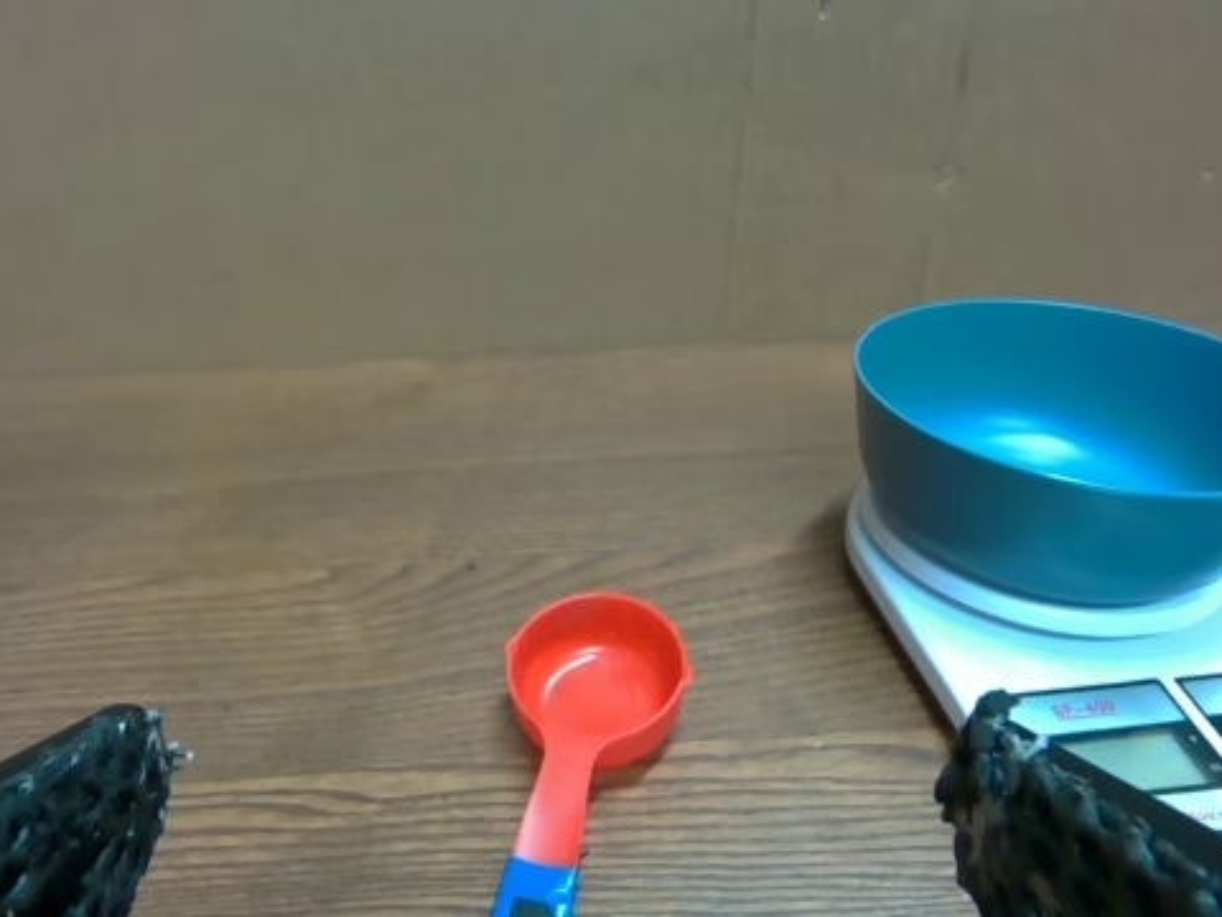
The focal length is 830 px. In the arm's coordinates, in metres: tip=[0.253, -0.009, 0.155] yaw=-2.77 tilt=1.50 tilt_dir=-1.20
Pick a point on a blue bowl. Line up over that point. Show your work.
Blue bowl: pixel (1098, 452)
Where the gripper would land: below the picture
Gap right in the picture ≈ 0.246 m
Gap up in the picture ≈ 0.268 m
Picture right, in the arm's axes = (cos(yaw), sin(yaw)) = (cos(-2.77), sin(-2.77)) = (-0.932, -0.363)
Picture up, in the arm's axes = (-sin(yaw), cos(yaw)) = (0.363, -0.932)
Move = gap right * picture right + gap up * picture up = 0.246 * (-0.932, -0.363) + 0.268 * (0.363, -0.932) = (-0.132, -0.339) m
Target = tip + move = (0.253, -0.009) + (-0.132, -0.339) = (0.121, -0.348) m
Distance to move = sqrt((-0.132)^2 + (-0.339)^2) = 0.364 m
Lined up before the move (within 0.02 m)? 0.364 >= 0.02, so no
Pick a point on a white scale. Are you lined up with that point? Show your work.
White scale: pixel (1177, 668)
Where the gripper would land: below the picture
Gap right in the picture ≈ 0.219 m
Gap up in the picture ≈ 0.154 m
Picture right, in the arm's axes = (cos(yaw), sin(yaw)) = (cos(-2.77), sin(-2.77)) = (-0.932, -0.363)
Picture up, in the arm's axes = (-sin(yaw), cos(yaw)) = (0.363, -0.932)
Move = gap right * picture right + gap up * picture up = 0.219 * (-0.932, -0.363) + 0.154 * (0.363, -0.932) = (-0.148, -0.223) m
Target = tip + move = (0.253, -0.009) + (-0.148, -0.223) = (0.105, -0.232) m
Distance to move = sqrt((-0.148)^2 + (-0.223)^2) = 0.268 m
Lined up (within 0.02 m)? 0.268 >= 0.02, so no
